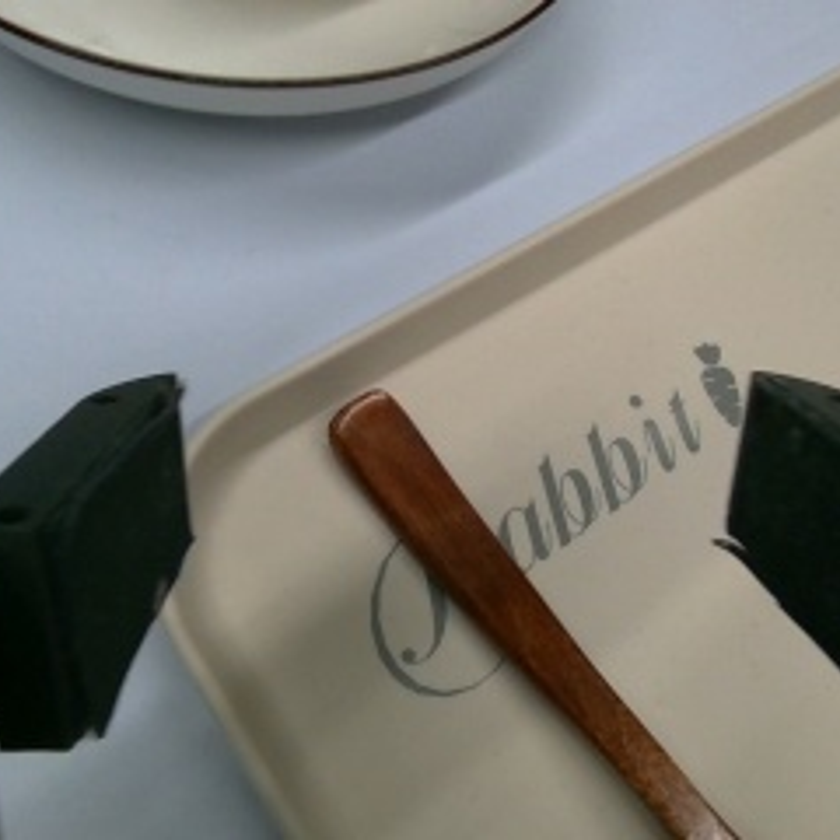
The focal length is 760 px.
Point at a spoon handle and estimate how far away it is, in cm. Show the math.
Location: (379, 446)
Opposite edges: (501, 650), (550, 611)
Apparent span = sqrt((550 - 501)^2 + (650 - 611)^2) = 63 px
Actual span: about 1.2 cm
Depth = focal length * actual span / apparent span = 760 * 1.2 / 63 = 14.5 cm
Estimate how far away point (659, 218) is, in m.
0.186
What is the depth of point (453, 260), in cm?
17.7
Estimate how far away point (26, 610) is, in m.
0.066
